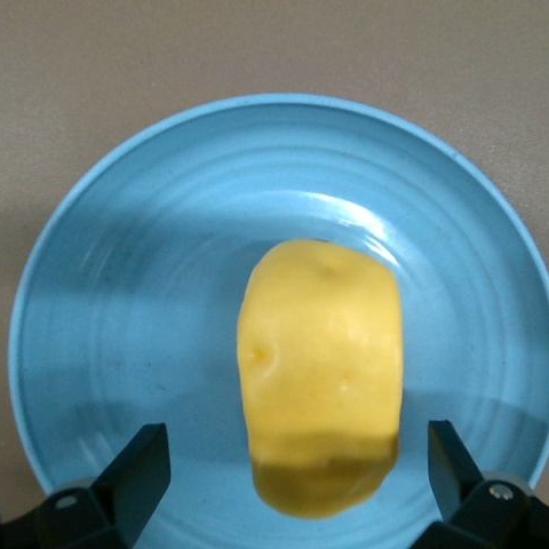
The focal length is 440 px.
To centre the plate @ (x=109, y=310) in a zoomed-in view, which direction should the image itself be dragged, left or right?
right
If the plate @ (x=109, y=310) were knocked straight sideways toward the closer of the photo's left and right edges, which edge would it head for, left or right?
left
